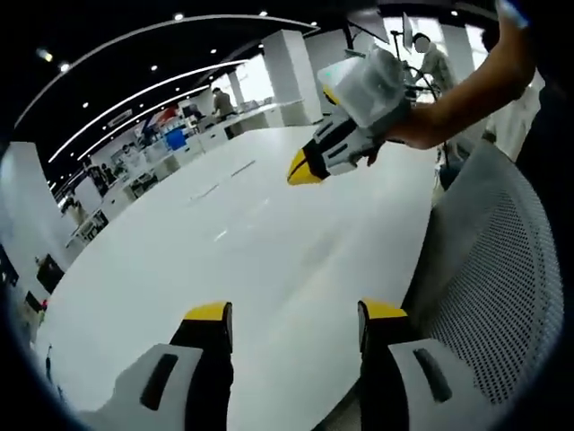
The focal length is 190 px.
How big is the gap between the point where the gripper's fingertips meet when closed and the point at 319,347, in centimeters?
10.8

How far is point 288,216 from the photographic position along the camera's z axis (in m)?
0.37

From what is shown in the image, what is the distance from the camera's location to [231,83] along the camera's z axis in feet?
17.43

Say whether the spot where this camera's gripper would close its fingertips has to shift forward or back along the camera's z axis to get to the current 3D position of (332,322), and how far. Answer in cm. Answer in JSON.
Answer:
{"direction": "forward", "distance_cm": 6.8}

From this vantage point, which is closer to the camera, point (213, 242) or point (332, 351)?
point (332, 351)

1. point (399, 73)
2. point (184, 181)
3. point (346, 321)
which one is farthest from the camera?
point (184, 181)

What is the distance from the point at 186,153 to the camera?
212.1 centimetres

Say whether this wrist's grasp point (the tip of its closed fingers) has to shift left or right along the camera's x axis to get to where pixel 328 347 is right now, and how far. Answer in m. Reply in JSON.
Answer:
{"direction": "right", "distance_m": 0.041}

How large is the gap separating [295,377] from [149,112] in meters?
7.51

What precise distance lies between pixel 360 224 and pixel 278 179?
27.8cm

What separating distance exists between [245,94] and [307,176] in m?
6.48

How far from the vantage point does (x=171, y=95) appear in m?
4.73

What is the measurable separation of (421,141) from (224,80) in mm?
7402

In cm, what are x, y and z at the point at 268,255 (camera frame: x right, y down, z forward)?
(-3.9, 6.1, 30.0)

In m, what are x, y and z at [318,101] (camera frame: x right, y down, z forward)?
(0.650, -2.912, 4.129)

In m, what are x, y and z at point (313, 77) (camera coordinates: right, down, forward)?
(0.506, -3.434, 3.770)

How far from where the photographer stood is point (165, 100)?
4.71 meters

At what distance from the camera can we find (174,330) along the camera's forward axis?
21.0 centimetres

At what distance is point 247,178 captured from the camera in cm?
56.7

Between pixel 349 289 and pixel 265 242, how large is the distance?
0.17 meters

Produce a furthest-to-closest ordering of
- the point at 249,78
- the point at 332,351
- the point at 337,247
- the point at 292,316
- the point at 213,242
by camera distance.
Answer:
the point at 249,78 > the point at 213,242 > the point at 337,247 > the point at 292,316 > the point at 332,351

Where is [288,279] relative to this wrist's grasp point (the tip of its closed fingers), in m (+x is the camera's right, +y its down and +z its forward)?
(-0.004, 0.036, 0.131)

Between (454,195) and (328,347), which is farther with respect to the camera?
(454,195)

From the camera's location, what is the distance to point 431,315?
0.465ft

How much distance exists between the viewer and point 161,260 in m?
0.35

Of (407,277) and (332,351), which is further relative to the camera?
(407,277)

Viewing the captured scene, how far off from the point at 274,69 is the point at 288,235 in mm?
4978
